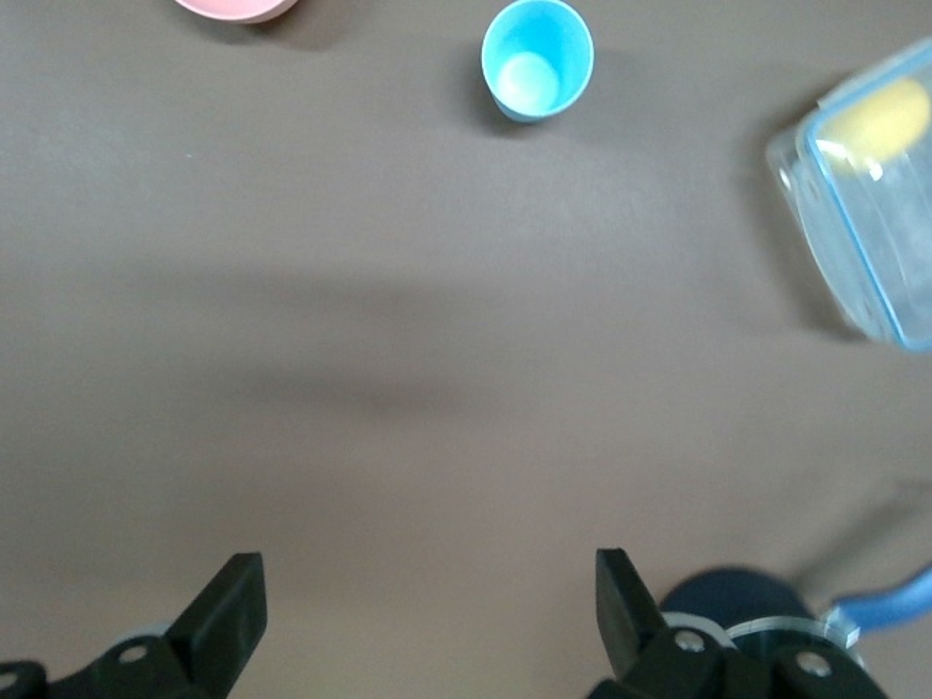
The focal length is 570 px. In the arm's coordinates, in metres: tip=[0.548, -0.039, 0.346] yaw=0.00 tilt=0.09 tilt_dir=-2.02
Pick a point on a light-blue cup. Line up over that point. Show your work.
Light-blue cup: pixel (539, 54)
Spot straight below the gripper: (468, 342)
Gap right in the image ≈ 0.061 m
Gap up in the image ≈ 0.238 m
Image right, in the arm's axes = (cos(yaw), sin(yaw)) = (cos(0.00), sin(0.00)) = (1.000, 0.000)
Image up, in the arm's axes = (-sin(yaw), cos(yaw)) = (0.000, 1.000)
Move = gap right × image right + gap up × image up = 0.061 × (1.000, 0.000) + 0.238 × (0.000, 1.000) = (0.061, 0.238) m
Target = tip + move = (0.548, -0.039) + (0.061, 0.238) = (0.609, 0.199) m
Length of the move = √(0.061² + 0.238²) = 0.246 m
Already lined up (within 0.02 m)? 0.246 ≥ 0.02, so no
